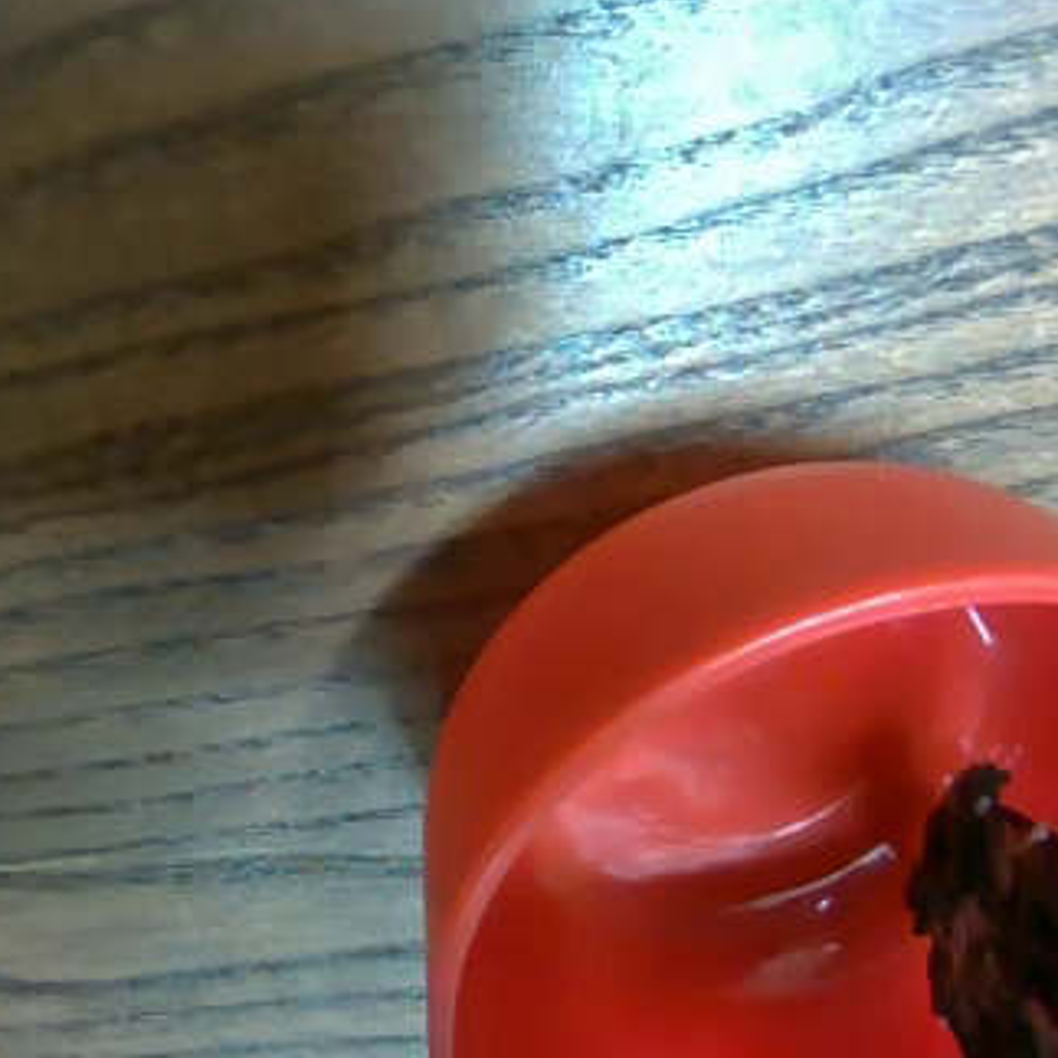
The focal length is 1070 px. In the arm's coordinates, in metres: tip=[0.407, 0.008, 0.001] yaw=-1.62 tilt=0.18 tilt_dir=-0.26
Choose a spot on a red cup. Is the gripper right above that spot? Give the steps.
Red cup: at (620, 928)
Spot straight below the gripper: (420, 802)
Error right in the image ≈ 0.020 m
Error up in the image ≈ -0.011 m
Image right, in the arm's axes = (cos(yaw), sin(yaw)) = (cos(-1.62), sin(-1.62)) = (-0.049, -0.999)
Image up, in the arm's axes = (-sin(yaw), cos(yaw)) = (0.999, -0.049)
Move = error right × image right + error up × image up = 0.020 × (-0.049, -0.999) + (-0.011) × (0.999, -0.049) = (-0.012, -0.019) m
New position = tip + move = (0.407, 0.008) + (-0.012, -0.019) = (0.395, -0.011) m
Distance to move = √((-0.012)² + (-0.019)²) = 0.022 m
Lined up (within 0.02 m)? 0.022 ≥ 0.02, so no
